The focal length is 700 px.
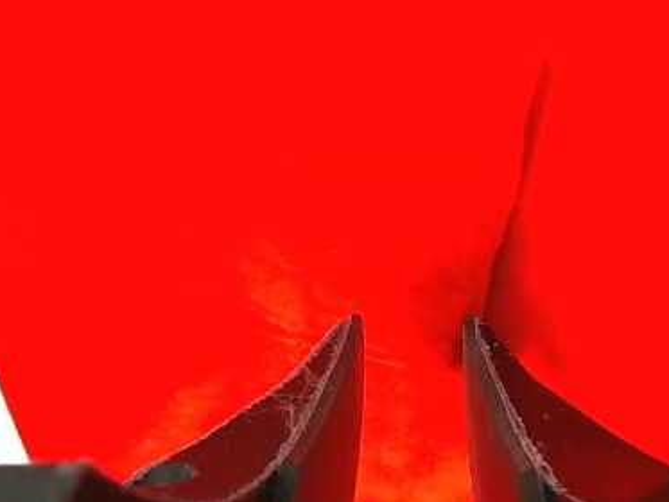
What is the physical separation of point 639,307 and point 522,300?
0.023m

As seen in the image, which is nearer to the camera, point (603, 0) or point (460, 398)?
point (603, 0)

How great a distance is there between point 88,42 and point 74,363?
101 millimetres

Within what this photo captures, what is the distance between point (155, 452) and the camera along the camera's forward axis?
0.218 metres

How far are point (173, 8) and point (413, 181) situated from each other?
6.7 cm

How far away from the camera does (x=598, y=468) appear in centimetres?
7.2

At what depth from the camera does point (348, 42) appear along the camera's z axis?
0.144 m

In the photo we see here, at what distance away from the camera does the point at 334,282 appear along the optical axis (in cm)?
16.1

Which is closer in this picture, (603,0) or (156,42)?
(603,0)

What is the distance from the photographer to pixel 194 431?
0.682 ft

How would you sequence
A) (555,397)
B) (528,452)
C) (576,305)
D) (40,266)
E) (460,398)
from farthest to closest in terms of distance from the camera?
1. (40,266)
2. (460,398)
3. (576,305)
4. (555,397)
5. (528,452)

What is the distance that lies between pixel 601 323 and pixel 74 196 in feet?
0.456

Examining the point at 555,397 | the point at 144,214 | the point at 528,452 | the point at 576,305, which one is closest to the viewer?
the point at 528,452

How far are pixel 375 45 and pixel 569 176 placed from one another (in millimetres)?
47

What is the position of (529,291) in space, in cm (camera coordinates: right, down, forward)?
(4.0, 0.8, 14.0)

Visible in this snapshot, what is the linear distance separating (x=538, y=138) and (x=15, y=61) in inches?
5.29

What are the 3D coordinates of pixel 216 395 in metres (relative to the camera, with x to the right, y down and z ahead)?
(-0.032, 0.040, 0.200)

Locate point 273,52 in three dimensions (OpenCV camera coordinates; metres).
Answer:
(-0.013, -0.043, 0.153)

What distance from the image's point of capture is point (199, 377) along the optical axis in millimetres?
202

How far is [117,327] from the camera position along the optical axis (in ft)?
0.692

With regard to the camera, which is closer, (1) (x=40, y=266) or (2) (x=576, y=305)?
(2) (x=576, y=305)

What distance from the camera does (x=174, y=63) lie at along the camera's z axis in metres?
0.165

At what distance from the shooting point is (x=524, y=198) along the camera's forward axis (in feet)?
0.441
